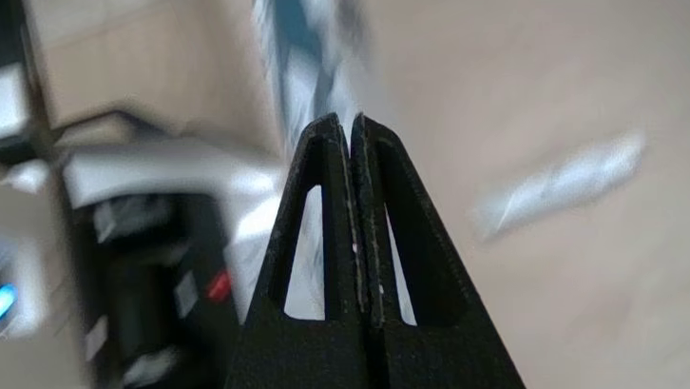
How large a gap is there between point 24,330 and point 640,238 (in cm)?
37.8

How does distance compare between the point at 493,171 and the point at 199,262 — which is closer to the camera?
the point at 493,171

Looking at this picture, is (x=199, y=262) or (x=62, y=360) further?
(x=199, y=262)

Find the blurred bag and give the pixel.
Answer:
(300,2)

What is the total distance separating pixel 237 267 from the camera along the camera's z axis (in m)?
0.821

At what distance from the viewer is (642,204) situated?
0.906 feet

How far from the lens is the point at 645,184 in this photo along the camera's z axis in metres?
0.278

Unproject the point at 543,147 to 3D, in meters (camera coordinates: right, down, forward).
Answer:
(0.090, -0.022, 0.285)

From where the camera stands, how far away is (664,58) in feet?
0.953

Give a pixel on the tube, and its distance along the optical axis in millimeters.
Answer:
(559,181), 279 millimeters

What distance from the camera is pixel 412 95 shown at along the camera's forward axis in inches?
11.63

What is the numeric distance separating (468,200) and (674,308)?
0.093 m

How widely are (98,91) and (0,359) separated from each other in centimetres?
92.0

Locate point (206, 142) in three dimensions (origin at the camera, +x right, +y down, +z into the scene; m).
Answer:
(-0.201, -0.076, 0.871)

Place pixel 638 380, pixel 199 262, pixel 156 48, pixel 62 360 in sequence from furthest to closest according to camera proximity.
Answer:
pixel 156 48, pixel 199 262, pixel 62 360, pixel 638 380

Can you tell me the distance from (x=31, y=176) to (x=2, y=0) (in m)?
0.167

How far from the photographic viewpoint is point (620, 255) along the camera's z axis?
0.892 ft

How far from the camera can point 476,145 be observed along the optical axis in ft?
0.944

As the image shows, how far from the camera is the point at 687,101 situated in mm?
285
